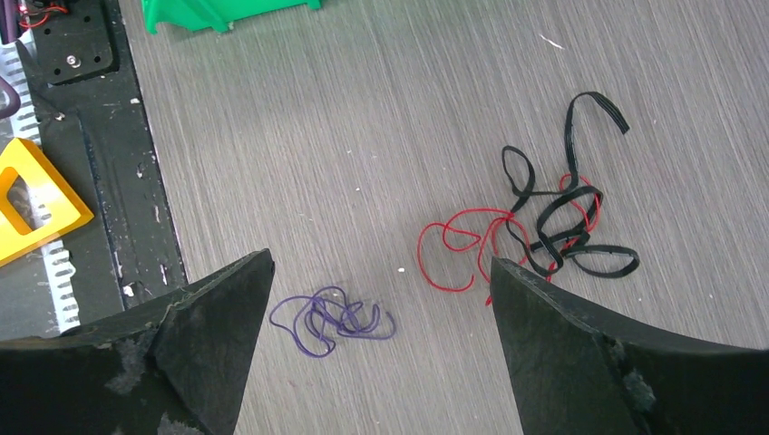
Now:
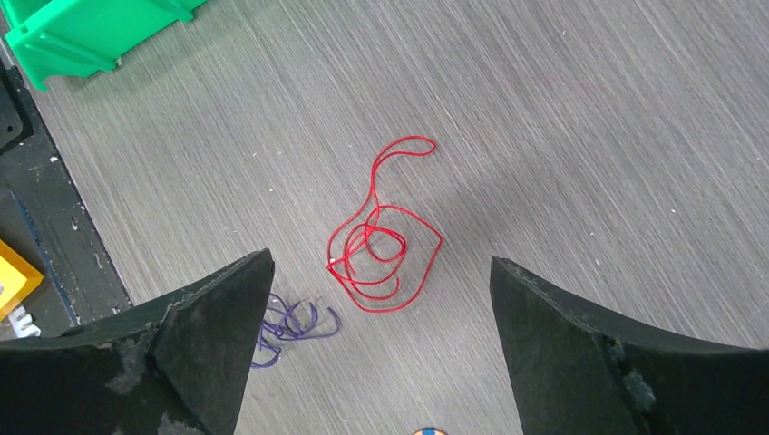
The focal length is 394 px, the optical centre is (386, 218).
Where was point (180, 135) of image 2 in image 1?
[277, 113]
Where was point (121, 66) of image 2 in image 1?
[231, 30]
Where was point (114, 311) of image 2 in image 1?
[161, 268]
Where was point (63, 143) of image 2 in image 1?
[148, 88]
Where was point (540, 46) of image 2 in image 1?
[632, 127]
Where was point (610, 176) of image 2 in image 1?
[666, 253]
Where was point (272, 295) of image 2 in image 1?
[336, 290]
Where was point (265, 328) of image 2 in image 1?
[319, 319]
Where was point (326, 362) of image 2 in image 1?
[372, 363]
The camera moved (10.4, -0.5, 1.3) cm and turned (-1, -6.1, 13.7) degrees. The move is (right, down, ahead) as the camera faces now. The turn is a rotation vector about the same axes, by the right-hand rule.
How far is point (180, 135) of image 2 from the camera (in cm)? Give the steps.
Same point in image 1: (277, 113)
Lens distortion: small
Corrected for the turn = (277, 113) rotated by (1, 6.1, -13.7) degrees = (298, 132)
Parallax in x = 298 - 180 = 118 px
Pixels from centre = 298 - 386 = -88 px
Depth = (focal length × move right - pixels from centre × move ahead) / parallax = (394 × 10.4 - (-88) × 1.3) / 118 = (4097.6 - (-114.4)) / 118 = 4212 / 118 = 35.7 cm
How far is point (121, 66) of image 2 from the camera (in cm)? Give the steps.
Same point in image 1: (231, 30)
Lens distortion: small
Corrected for the turn = (231, 30) rotated by (1, 6.1, -13.7) degrees = (237, 65)
Parallax in x = 237 - 121 = 116 px
Pixels from centre = 237 - 386 = -149 px
Depth = (focal length × move right - pixels from centre × move ahead) / parallax = (394 × 10.4 - (-149) × 1.3) / 116 = (4097.6 - (-193.7)) / 116 = 4291.3 / 116 = 37.0 cm
